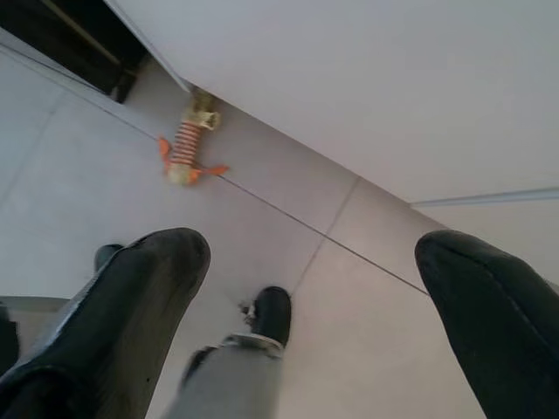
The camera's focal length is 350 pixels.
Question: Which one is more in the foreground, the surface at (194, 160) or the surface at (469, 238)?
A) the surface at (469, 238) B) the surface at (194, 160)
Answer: A) the surface at (469, 238)

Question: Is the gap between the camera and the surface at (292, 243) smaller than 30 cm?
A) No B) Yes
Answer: A) No

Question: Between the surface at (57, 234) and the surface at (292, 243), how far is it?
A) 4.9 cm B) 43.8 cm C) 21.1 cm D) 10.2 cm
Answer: B) 43.8 cm

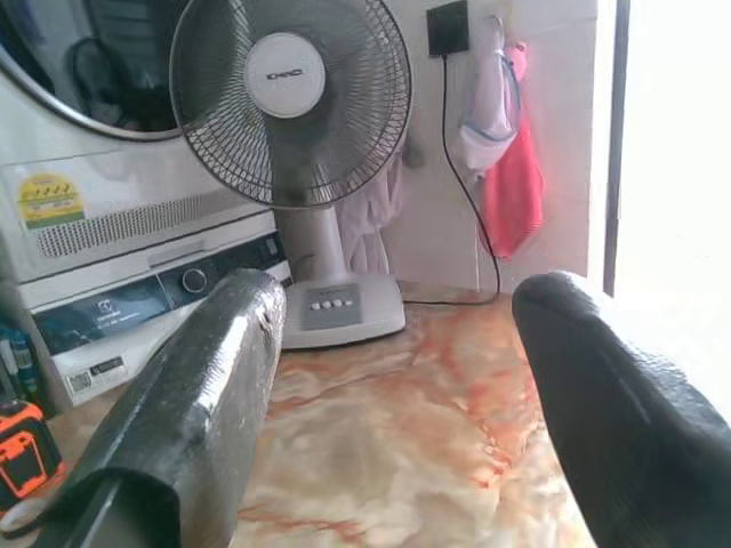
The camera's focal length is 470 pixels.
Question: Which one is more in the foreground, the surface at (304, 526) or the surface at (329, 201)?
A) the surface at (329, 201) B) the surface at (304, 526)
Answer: B) the surface at (304, 526)

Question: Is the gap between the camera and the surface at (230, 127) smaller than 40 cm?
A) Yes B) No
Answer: B) No

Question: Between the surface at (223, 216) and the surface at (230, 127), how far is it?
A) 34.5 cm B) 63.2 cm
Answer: A) 34.5 cm

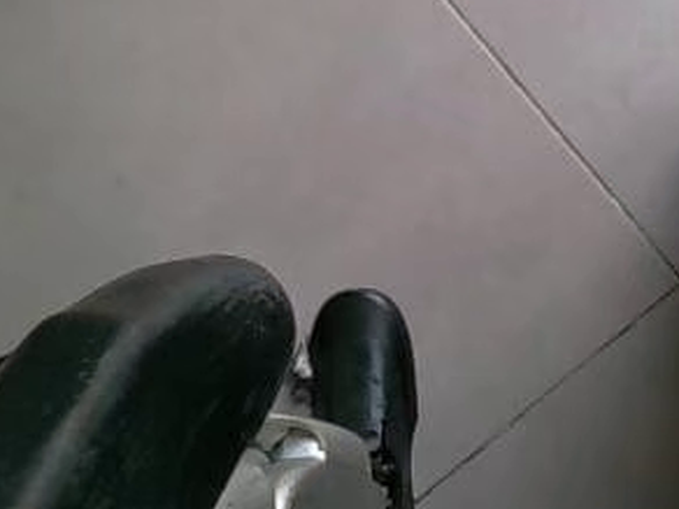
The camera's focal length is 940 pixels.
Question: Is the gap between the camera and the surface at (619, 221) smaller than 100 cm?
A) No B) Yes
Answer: B) Yes

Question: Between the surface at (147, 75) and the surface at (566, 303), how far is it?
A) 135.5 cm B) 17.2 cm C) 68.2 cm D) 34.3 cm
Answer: D) 34.3 cm

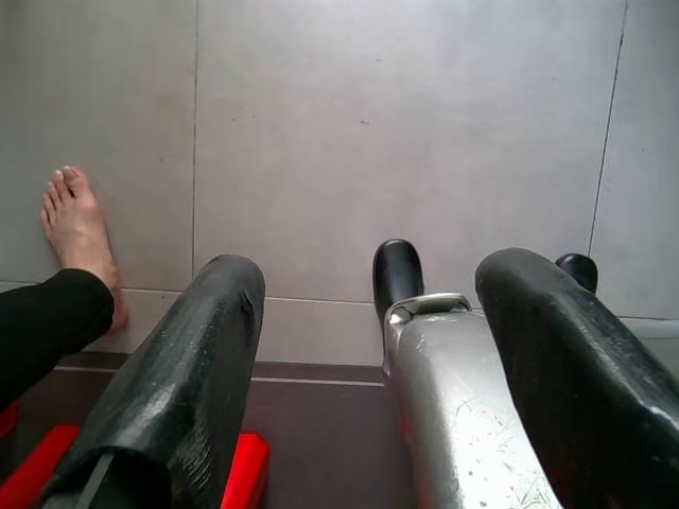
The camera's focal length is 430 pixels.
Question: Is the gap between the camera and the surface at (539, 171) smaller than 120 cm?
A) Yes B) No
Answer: A) Yes

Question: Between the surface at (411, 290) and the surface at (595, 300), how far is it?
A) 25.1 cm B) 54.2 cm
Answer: B) 54.2 cm

